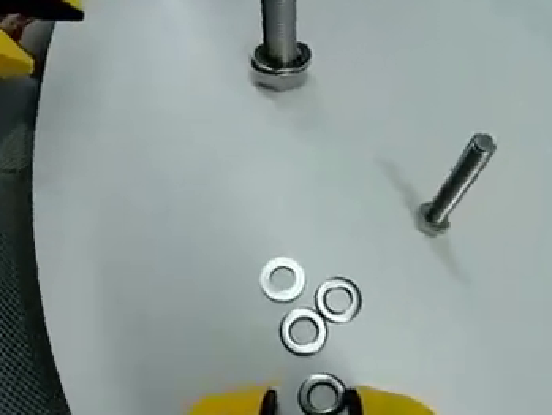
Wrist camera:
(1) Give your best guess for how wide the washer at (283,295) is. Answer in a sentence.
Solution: My estimate is 19 millimeters.
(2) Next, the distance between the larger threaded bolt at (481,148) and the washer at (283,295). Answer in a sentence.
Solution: I get 98 millimeters.
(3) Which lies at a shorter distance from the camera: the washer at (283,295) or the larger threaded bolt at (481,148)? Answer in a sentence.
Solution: It looks like the larger threaded bolt is nearer.
